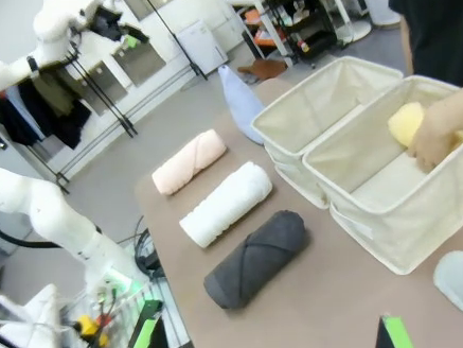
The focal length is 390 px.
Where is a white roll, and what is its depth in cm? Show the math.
Position in the image: (246, 187)
Endpoints: (188, 235), (265, 171)
Span in pixels = sqrt((265 - 188)**2 + (235 - 171)**2) = 100 px
Actual span ~ 20.9 cm
Distance from the camera = focal length * actual span / span in pixels = 390 * 20.9 / 100 = 81.5 cm
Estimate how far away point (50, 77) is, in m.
3.52
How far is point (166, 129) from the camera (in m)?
3.72
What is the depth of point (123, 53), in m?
3.90
